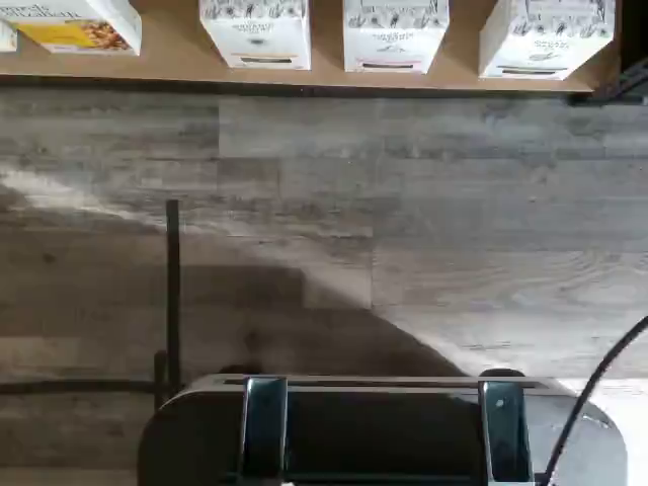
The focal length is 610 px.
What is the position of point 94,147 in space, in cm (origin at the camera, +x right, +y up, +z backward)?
(-37.7, 16.9, -97.1)

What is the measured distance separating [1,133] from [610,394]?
40.94 inches

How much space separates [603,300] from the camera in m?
0.953

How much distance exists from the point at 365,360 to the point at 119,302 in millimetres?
398

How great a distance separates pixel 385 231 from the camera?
3.149 ft

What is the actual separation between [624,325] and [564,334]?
93 millimetres

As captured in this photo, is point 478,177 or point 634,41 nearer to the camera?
point 634,41

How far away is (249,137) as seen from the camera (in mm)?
968

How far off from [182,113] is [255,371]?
42.3cm

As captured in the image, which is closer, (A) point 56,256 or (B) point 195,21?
(B) point 195,21

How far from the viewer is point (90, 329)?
3.184 feet

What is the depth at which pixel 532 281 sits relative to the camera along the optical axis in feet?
3.130

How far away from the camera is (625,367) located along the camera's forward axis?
3.129 ft

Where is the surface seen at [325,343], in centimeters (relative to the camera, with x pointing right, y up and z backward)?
(-1.2, -14.2, -96.3)

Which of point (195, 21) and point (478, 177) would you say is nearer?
point (195, 21)

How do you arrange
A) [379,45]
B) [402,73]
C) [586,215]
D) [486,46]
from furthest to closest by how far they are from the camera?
[586,215] → [402,73] → [486,46] → [379,45]

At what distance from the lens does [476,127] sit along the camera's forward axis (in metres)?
0.959

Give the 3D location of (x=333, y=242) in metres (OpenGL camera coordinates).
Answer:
(0.001, 0.018, -0.962)

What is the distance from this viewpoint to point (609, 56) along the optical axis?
0.870 metres

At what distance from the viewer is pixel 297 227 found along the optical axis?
0.964 m

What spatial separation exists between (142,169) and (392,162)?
1.299ft

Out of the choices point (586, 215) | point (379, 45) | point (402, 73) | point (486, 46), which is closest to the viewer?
point (379, 45)

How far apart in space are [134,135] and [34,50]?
17.9 centimetres
